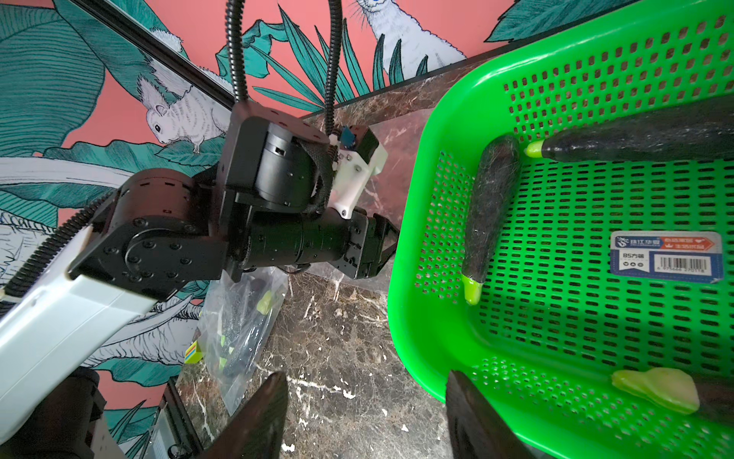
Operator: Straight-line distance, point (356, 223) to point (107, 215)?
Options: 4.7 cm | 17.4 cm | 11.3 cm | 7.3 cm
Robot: 17.4 cm
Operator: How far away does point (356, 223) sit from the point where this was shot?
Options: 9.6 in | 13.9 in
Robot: 9.6 in
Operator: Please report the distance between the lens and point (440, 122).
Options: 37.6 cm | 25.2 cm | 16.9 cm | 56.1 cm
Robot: 25.2 cm
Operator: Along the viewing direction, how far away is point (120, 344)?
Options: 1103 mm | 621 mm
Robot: 621 mm
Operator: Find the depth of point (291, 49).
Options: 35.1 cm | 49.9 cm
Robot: 49.9 cm
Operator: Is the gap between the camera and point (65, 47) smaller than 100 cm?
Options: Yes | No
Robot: Yes
